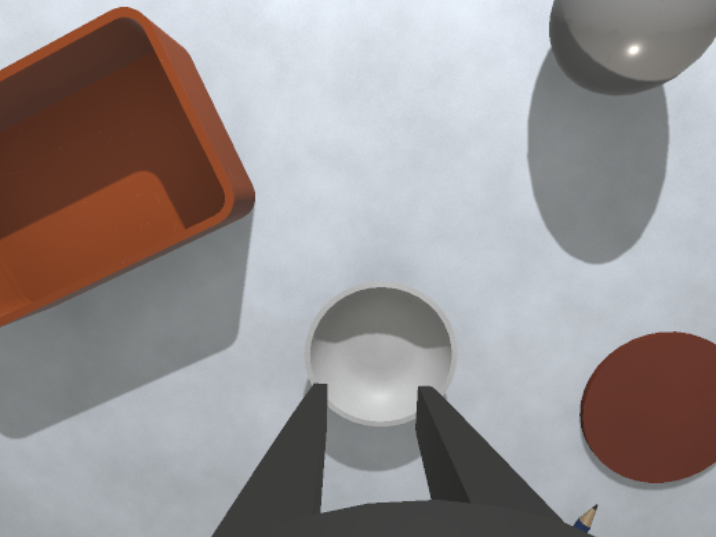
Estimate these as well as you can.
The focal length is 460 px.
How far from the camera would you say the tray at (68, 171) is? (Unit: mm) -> 247 mm.
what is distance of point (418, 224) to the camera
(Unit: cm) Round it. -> 25 cm.
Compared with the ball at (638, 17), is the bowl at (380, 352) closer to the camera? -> No.
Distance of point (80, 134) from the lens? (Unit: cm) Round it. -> 24 cm.
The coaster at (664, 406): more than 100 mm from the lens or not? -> Yes.
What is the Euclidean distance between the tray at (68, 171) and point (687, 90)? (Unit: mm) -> 327 mm.
